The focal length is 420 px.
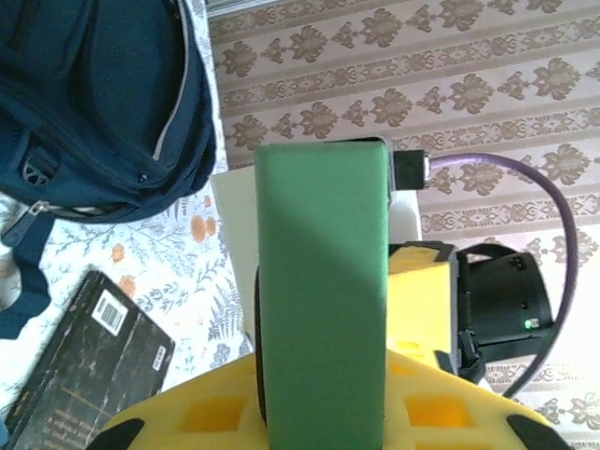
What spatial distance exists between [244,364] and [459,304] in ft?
0.518

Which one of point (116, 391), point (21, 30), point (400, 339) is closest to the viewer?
point (400, 339)

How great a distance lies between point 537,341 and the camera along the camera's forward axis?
10.70 inches

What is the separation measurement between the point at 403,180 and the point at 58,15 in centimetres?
27.1

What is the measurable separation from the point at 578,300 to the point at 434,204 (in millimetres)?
290

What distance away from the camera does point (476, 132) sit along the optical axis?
2.312 feet

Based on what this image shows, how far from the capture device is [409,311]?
0.483 ft

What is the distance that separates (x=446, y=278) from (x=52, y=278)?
0.342m

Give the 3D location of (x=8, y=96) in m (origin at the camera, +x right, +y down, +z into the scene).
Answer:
(-0.190, -0.084, 0.277)

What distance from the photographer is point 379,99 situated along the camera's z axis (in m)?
0.740

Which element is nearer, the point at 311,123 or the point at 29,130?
the point at 29,130

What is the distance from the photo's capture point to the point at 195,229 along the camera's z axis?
0.611 metres

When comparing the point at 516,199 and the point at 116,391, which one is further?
the point at 516,199

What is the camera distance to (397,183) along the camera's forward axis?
229mm

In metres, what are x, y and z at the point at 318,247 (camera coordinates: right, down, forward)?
(0.002, 0.003, 0.053)

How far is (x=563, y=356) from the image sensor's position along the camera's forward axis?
705mm

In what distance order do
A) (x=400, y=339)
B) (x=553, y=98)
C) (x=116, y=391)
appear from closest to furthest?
(x=400, y=339)
(x=116, y=391)
(x=553, y=98)

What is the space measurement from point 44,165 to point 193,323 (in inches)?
12.28

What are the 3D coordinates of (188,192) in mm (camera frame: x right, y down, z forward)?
(-136, -40, 517)

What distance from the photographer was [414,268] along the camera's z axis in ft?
0.509

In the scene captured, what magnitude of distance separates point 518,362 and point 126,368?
641mm

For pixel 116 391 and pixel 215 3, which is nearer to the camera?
pixel 116 391

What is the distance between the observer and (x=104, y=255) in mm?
431
